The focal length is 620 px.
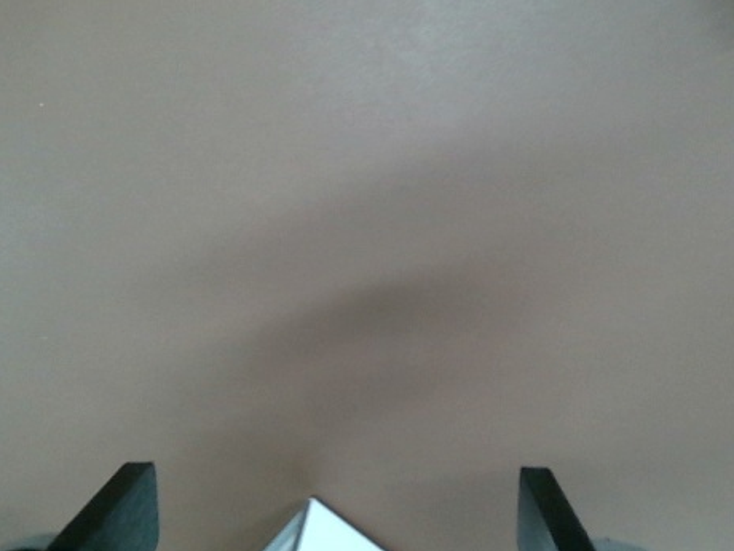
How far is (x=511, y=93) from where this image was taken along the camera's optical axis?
382 millimetres

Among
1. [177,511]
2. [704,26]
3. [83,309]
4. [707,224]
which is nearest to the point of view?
[704,26]

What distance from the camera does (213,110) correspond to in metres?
0.400

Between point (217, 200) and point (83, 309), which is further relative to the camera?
point (83, 309)

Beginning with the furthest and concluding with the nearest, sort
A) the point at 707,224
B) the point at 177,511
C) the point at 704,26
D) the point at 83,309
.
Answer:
1. the point at 177,511
2. the point at 83,309
3. the point at 707,224
4. the point at 704,26

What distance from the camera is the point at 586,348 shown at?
0.424 m

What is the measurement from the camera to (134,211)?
423 millimetres

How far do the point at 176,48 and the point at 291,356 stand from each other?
219 mm

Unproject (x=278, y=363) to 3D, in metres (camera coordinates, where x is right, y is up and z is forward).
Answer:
(-0.063, -0.062, 0.445)

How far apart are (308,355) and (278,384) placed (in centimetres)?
3.2

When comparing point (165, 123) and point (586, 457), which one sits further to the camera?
point (586, 457)

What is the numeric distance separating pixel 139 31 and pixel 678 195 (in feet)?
1.186

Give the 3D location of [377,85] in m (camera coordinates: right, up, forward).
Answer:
(0.007, 0.120, 0.388)

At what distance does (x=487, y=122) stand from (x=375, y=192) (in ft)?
0.278

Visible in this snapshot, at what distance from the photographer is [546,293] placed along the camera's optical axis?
0.415 m

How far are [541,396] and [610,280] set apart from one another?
0.313ft

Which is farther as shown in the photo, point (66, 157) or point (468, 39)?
point (66, 157)

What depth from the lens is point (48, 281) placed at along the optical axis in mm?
442

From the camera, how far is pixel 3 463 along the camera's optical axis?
0.487 metres

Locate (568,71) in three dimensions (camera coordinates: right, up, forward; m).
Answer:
(0.125, 0.127, 0.375)

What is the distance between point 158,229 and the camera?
425 mm

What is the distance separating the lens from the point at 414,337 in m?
0.432

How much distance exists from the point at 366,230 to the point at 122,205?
0.549 ft
